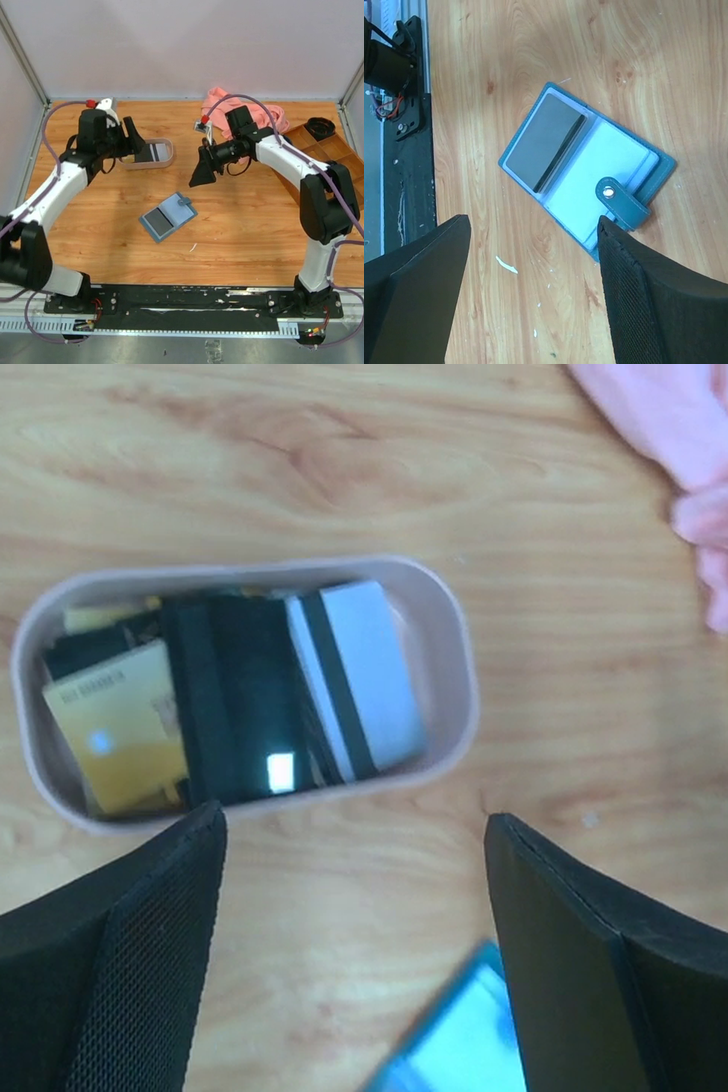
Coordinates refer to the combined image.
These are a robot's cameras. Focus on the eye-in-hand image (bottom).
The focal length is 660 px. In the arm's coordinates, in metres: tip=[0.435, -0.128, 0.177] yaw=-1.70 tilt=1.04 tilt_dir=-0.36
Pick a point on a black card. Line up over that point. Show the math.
Black card: pixel (235, 698)
Going straight down, the gripper lands at: (249, 813)
Error right in the image ≈ -0.008 m
Error up in the image ≈ 0.047 m
Image right, in the arm's axes = (cos(yaw), sin(yaw)) = (cos(-1.70), sin(-1.70)) = (-0.129, -0.992)
Image up, in the arm's axes = (-sin(yaw), cos(yaw)) = (0.992, -0.129)
Move = error right × image right + error up × image up = -0.008 × (-0.129, -0.992) + 0.047 × (0.992, -0.129) = (0.048, 0.002) m
Goal = tip + move = (0.435, -0.128) + (0.048, 0.002) = (0.483, -0.126) m
Distance to move = √(0.048² + 0.002²) = 0.048 m
Lined up to begin with (within 0.02 m)? 0.048 ≥ 0.02, so no
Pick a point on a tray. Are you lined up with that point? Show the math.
Tray: pixel (458, 682)
Going straight down, the gripper lands at: (249, 813)
Error right in the image ≈ 0.096 m
Error up in the image ≈ 0.062 m
Image right, in the arm's axes = (cos(yaw), sin(yaw)) = (cos(-1.70), sin(-1.70)) = (-0.129, -0.992)
Image up, in the arm's axes = (-sin(yaw), cos(yaw)) = (0.992, -0.129)
Move = error right × image right + error up × image up = 0.096 × (-0.129, -0.992) + 0.062 × (0.992, -0.129) = (0.049, -0.103) m
Goal = tip + move = (0.435, -0.128) + (0.049, -0.103) = (0.484, -0.231) m
Distance to move = √(0.049² + (-0.103)²) = 0.114 m
Lined up (within 0.02 m)? 0.114 ≥ 0.02, so no
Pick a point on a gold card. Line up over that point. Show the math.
Gold card: pixel (117, 728)
Going straight down, the gripper lands at: (249, 813)
Error right in the image ≈ -0.054 m
Error up in the image ≈ 0.032 m
Image right, in the arm's axes = (cos(yaw), sin(yaw)) = (cos(-1.70), sin(-1.70)) = (-0.129, -0.992)
Image up, in the arm's axes = (-sin(yaw), cos(yaw)) = (0.992, -0.129)
Move = error right × image right + error up × image up = -0.054 × (-0.129, -0.992) + 0.032 × (0.992, -0.129) = (0.039, 0.049) m
Goal = tip + move = (0.435, -0.128) + (0.039, 0.049) = (0.474, -0.079) m
Distance to move = √(0.039² + 0.049²) = 0.063 m
Lined up to begin with (within 0.02 m)? 0.063 ≥ 0.02, so no
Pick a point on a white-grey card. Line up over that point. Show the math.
White-grey card: pixel (364, 675)
Going straight down, the gripper lands at: (249, 813)
Error right in the image ≈ 0.054 m
Error up in the image ≈ 0.065 m
Image right, in the arm's axes = (cos(yaw), sin(yaw)) = (cos(-1.70), sin(-1.70)) = (-0.129, -0.992)
Image up, in the arm's axes = (-sin(yaw), cos(yaw)) = (0.992, -0.129)
Move = error right × image right + error up × image up = 0.054 × (-0.129, -0.992) + 0.065 × (0.992, -0.129) = (0.058, -0.062) m
Goal = tip + move = (0.435, -0.128) + (0.058, -0.062) = (0.493, -0.190) m
Distance to move = √(0.058² + (-0.062)²) = 0.085 m
Lined up to begin with (within 0.02 m)? 0.085 ≥ 0.02, so no
